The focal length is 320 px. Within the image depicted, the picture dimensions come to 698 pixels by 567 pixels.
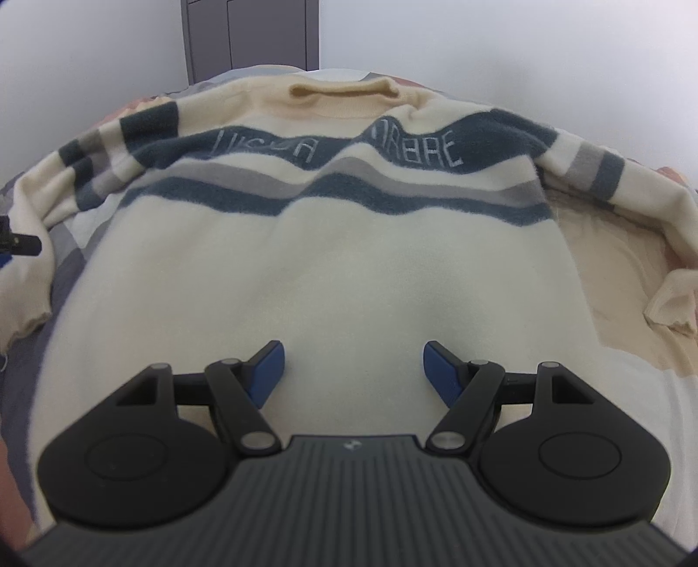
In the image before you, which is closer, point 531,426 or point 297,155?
point 531,426

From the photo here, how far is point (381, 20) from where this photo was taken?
87.6 centimetres

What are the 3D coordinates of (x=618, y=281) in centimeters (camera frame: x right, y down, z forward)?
(23.9, 1.0, 21.9)

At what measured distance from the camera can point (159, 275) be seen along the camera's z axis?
0.186 m

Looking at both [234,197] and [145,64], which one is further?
[145,64]

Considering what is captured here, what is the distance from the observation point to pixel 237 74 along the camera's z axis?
71.4 cm

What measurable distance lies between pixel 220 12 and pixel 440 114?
1.501 m

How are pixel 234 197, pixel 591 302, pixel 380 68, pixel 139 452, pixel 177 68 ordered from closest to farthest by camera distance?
1. pixel 139 452
2. pixel 591 302
3. pixel 234 197
4. pixel 380 68
5. pixel 177 68

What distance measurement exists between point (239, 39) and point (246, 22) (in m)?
0.098

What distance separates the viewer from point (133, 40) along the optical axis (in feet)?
3.283

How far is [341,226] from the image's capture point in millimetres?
222

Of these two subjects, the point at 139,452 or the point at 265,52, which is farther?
the point at 265,52

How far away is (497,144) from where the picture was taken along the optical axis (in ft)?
0.956

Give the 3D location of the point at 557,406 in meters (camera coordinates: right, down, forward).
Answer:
(0.048, 0.032, 0.060)

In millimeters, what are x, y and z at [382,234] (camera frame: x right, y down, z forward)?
(19, -25, 222)

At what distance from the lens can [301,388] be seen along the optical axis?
0.469 ft

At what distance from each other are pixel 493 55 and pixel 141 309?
43.65 inches

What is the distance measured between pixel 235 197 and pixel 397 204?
0.133 metres

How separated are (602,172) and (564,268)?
15.7 cm

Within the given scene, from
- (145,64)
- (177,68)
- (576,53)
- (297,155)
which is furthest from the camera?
(177,68)

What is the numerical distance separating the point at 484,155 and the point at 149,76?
1.766 m

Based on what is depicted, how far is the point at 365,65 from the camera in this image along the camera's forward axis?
1.026 m

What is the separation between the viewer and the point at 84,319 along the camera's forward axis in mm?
154
